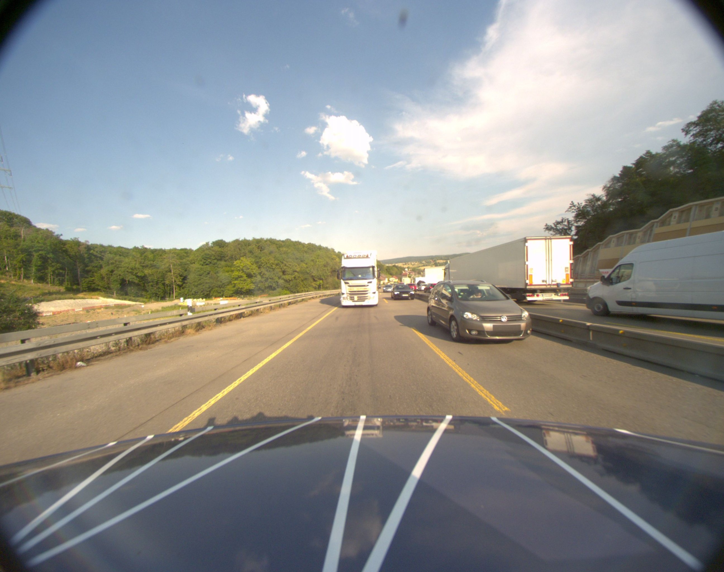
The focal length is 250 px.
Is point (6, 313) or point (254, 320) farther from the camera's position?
point (6, 313)

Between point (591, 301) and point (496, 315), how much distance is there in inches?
273

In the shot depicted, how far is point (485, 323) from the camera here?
6.60 meters

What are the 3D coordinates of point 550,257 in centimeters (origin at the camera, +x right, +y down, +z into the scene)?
(1042, -175, 1415)

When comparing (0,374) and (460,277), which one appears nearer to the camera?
(0,374)

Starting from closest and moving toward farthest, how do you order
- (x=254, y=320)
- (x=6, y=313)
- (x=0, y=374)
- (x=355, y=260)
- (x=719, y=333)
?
1. (x=0, y=374)
2. (x=719, y=333)
3. (x=254, y=320)
4. (x=355, y=260)
5. (x=6, y=313)

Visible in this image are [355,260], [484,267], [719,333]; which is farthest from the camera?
[484,267]

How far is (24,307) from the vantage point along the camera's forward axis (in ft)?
121

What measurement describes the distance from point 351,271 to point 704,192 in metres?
96.6

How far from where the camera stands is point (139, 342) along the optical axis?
7608mm

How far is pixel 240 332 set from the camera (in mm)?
9483

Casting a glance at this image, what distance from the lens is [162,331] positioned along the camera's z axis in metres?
7.56

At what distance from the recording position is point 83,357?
18.3ft

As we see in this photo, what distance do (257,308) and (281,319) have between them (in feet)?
7.79

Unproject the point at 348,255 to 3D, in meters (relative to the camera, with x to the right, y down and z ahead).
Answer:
(-1.13, -2.56, 19.26)

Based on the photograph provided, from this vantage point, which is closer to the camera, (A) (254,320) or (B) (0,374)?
(B) (0,374)

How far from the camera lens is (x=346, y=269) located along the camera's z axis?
17.2m

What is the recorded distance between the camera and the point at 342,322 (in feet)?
37.0

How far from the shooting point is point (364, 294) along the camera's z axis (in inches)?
646

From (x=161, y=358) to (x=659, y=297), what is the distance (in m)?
14.4

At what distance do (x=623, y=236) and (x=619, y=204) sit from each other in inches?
1692

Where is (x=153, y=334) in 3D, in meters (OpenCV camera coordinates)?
(-5.99, 1.29, 7.25)

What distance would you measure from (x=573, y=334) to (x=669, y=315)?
4606mm
